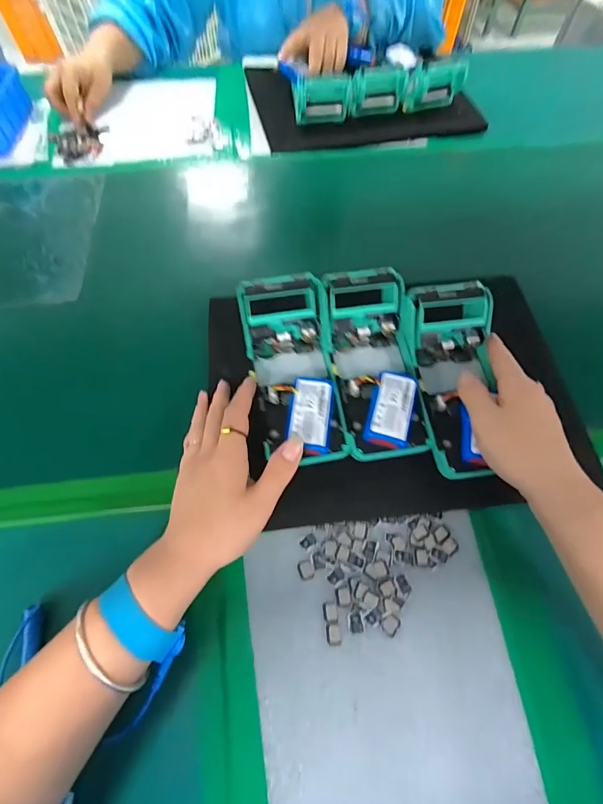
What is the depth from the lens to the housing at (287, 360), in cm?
35.2
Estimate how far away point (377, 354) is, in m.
0.330
